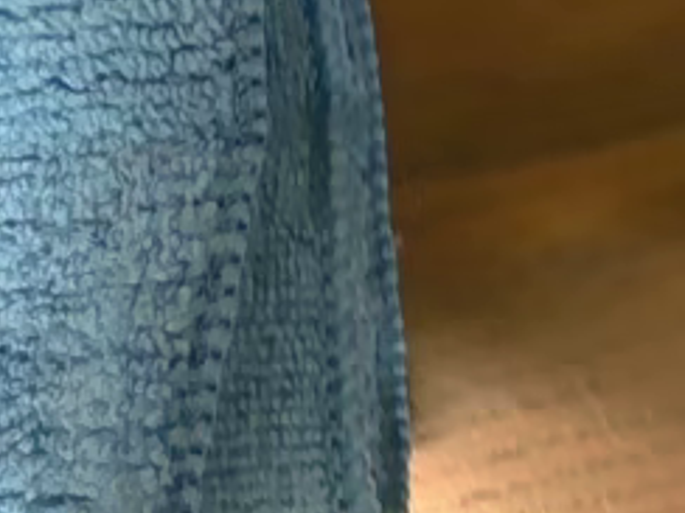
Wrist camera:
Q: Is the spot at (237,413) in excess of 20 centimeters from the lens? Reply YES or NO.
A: NO.
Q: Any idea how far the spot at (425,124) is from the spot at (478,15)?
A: 1.4 centimeters.
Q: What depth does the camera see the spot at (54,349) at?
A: 12.3 centimeters.
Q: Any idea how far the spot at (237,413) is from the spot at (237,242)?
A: 2.3 centimeters.
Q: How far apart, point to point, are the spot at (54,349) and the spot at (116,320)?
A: 1.1 centimeters.
